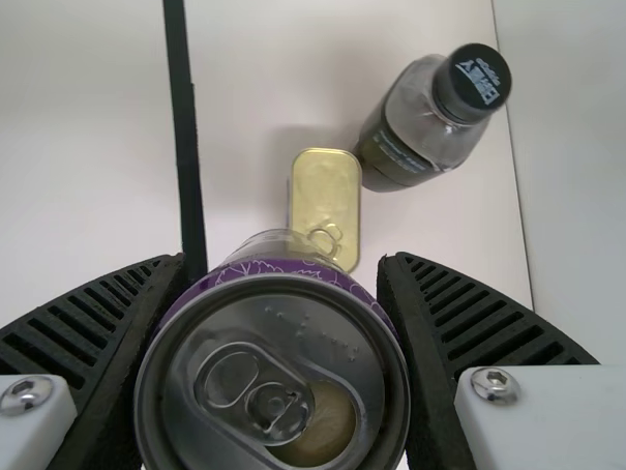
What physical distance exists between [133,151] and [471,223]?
0.31m

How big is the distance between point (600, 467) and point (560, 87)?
37.2 cm

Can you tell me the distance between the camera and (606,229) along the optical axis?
310 mm

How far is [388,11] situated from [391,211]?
19.6 cm

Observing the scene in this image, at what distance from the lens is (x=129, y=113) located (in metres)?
0.34

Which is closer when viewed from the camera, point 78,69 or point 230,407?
point 230,407

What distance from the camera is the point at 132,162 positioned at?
0.34 metres

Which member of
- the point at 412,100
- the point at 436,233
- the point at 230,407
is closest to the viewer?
the point at 230,407

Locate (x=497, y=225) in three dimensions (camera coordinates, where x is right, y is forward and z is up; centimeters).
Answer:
(17.8, 39.1, 0.9)

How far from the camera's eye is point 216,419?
79 mm

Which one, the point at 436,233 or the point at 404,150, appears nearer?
the point at 404,150

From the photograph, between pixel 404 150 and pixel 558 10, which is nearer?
pixel 404 150

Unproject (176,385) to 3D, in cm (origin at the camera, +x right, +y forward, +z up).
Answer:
(-2.7, 8.1, -3.0)

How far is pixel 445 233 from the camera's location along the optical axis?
381 mm

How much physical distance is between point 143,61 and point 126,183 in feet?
0.35

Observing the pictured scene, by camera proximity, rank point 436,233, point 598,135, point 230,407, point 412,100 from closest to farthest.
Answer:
point 230,407 → point 412,100 → point 598,135 → point 436,233

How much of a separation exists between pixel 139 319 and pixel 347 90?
13.19 inches

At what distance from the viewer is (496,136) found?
0.40 m

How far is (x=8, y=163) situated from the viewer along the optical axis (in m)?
0.32

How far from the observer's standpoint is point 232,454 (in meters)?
0.08

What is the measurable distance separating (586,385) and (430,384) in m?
0.02

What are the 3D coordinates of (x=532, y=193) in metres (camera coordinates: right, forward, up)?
(0.209, 0.383, 0.040)

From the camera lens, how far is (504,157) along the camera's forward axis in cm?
39.9
